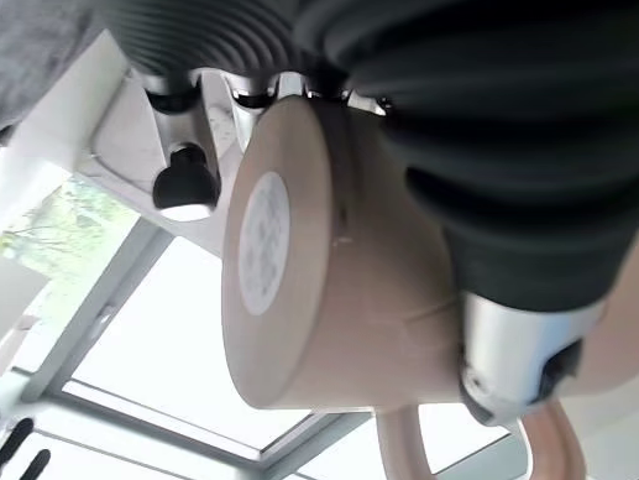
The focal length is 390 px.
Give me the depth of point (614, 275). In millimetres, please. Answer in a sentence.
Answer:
It's 63 millimetres away.
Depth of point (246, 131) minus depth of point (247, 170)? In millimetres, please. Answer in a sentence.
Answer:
Point (246, 131) is farther by 21 millimetres.
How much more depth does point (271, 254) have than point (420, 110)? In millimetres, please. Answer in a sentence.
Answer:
Point (271, 254) sits 37 millimetres further back.
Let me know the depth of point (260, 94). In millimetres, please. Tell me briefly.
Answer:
About 126 millimetres.
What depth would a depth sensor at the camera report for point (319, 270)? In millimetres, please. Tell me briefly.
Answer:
Close to 81 millimetres.
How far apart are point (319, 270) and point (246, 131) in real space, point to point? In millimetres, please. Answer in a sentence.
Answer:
It's about 78 millimetres.
